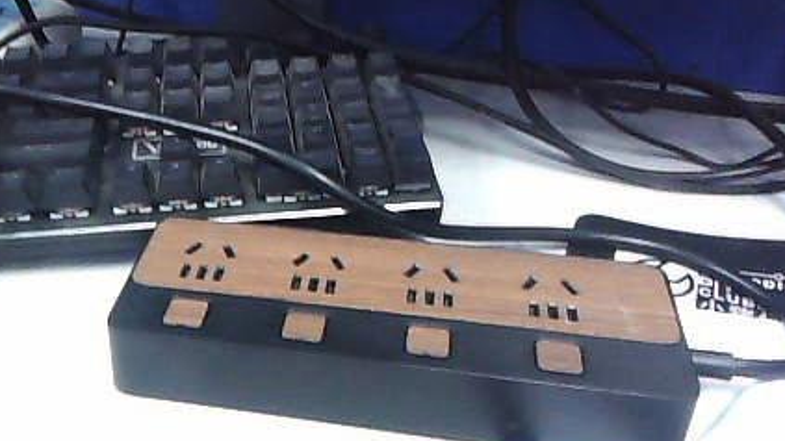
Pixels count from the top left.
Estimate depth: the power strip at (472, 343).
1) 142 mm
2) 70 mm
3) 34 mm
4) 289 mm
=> 4) 289 mm
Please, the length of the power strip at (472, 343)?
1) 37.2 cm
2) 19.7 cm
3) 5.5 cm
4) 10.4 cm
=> 2) 19.7 cm
